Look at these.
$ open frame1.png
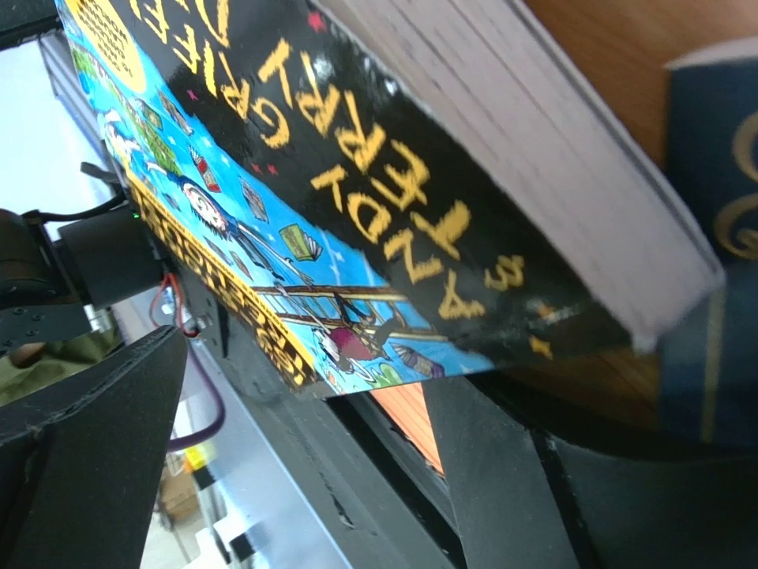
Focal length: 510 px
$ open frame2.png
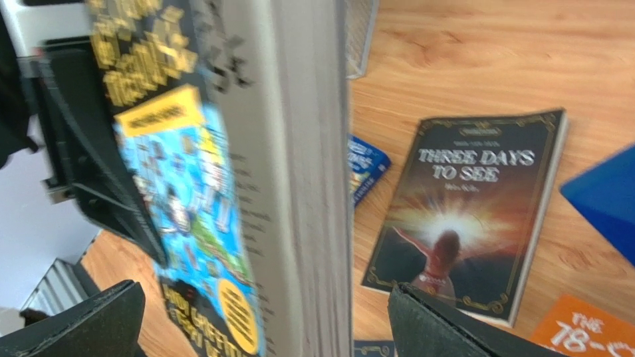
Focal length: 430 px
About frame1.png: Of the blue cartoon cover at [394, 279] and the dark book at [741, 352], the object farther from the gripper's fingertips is the dark book.
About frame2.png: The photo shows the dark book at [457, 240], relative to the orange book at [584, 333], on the left.
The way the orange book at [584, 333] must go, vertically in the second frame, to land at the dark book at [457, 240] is up.
